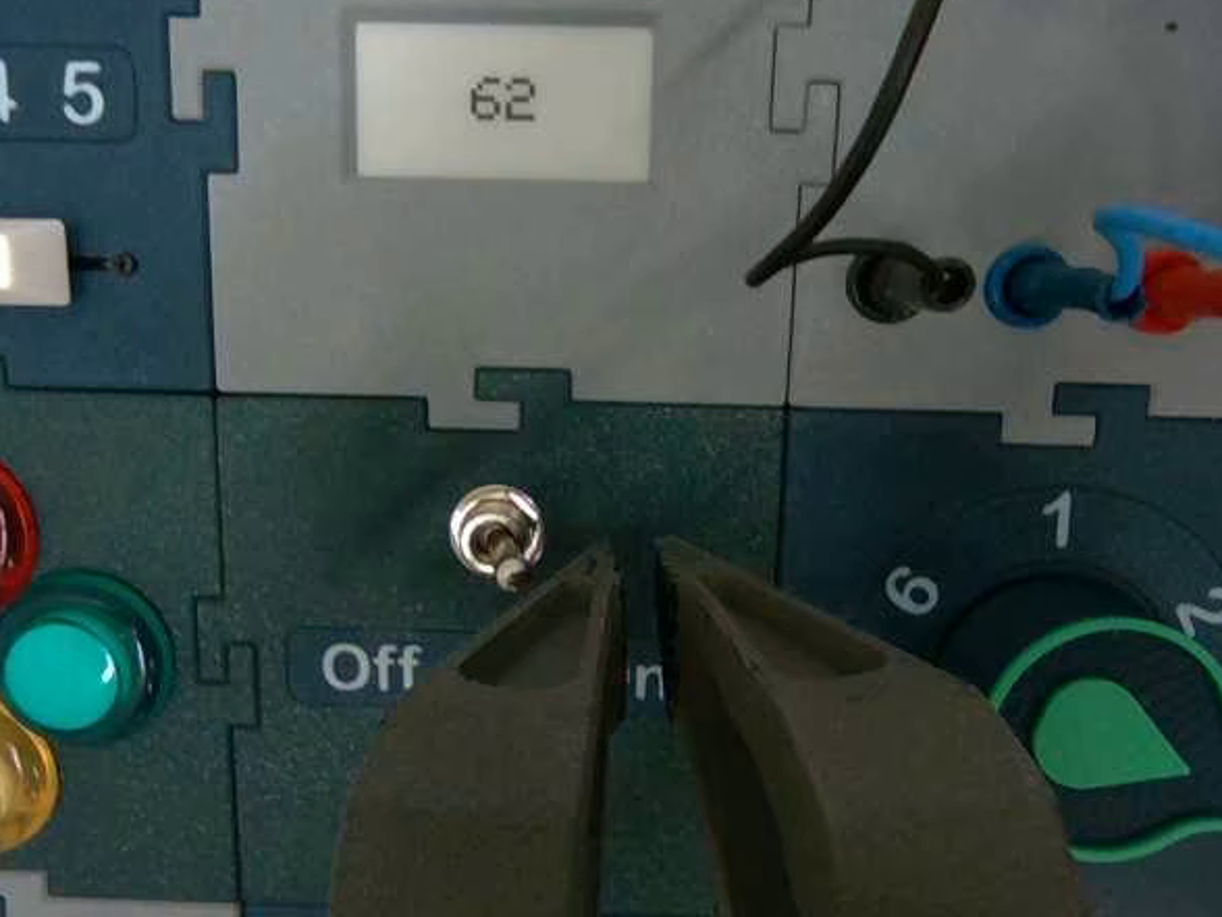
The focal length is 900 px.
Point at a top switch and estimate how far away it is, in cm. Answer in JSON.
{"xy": [491, 537], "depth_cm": 15.9}
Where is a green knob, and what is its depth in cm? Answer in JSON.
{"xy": [1133, 741], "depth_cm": 14.1}
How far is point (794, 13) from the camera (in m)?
0.144
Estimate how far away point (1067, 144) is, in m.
0.146
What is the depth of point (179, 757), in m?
0.168
